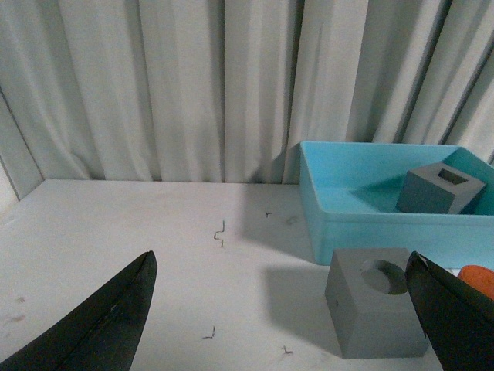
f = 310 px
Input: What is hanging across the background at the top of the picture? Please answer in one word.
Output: Curtain
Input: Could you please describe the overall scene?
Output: A white surface with a few small dark marks stands before a pale, pleated curtain. On the right are a light blue open container with a grey block inside, a second grey block in front of it, and part of an orange-red object. Dark gripper fingers extend into view from the lower left and lower right.
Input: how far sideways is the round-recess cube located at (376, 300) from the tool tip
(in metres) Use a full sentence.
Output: With respect to the gripper tips, the lateral displacement of the round-recess cube located at (376, 300) is 0.120 m right.
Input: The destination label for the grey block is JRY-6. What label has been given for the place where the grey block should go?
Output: The label given for the grey block's destination is JRY-6.
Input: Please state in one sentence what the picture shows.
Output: The picture shows a white tabletop with a grey block that has a round recess, a light blue open container holding another grey block, and a partly hidden orange-red object at the right edge.
